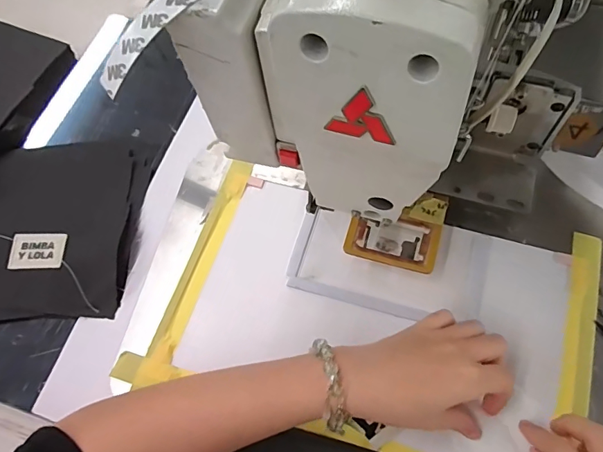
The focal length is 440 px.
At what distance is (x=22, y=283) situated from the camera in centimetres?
42.1

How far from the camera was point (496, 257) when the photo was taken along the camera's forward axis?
0.40 meters

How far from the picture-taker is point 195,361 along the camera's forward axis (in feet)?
1.26

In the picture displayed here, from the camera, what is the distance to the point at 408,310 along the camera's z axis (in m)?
0.38

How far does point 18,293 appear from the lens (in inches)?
16.51

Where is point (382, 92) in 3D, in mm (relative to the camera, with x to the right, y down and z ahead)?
(39, -64, 212)

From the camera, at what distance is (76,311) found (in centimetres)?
40.9

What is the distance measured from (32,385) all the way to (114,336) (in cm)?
7.8

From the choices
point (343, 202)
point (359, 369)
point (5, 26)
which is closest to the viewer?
point (359, 369)

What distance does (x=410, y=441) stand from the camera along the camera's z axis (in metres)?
0.34

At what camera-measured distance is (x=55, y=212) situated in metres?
0.44

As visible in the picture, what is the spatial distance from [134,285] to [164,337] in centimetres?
6.1

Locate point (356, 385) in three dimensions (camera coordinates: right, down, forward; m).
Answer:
(0.037, 0.106, 0.290)

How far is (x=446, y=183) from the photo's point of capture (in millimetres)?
409

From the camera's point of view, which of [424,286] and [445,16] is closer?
[445,16]

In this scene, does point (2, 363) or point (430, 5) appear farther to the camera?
point (2, 363)

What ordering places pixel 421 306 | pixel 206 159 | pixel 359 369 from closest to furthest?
pixel 359 369 < pixel 421 306 < pixel 206 159

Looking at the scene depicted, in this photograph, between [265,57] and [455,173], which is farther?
[455,173]

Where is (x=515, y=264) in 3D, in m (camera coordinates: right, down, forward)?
(0.193, 0.035, 0.394)

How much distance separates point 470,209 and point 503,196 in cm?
4.0

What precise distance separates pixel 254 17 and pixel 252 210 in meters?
0.24

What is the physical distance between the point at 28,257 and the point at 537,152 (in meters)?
0.48

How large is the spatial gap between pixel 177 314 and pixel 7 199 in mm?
219
